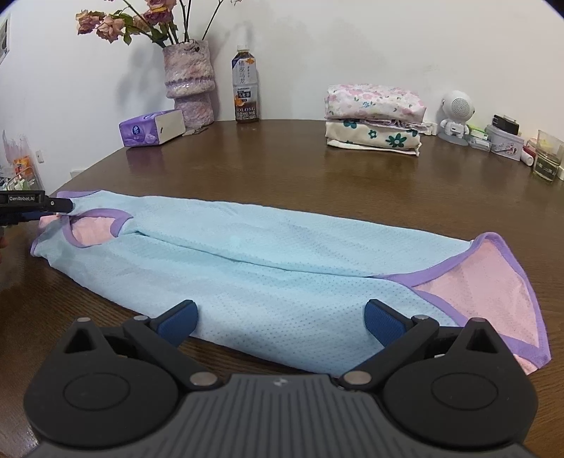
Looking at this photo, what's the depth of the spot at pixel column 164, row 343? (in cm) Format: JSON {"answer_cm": 7.2}
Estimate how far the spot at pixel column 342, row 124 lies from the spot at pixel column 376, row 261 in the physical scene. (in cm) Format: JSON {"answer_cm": 29.5}
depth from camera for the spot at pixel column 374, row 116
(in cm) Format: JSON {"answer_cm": 37.3}
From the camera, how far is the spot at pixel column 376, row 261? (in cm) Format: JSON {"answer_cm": 19.1}
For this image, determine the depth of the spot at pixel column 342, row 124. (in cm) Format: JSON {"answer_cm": 40.1}
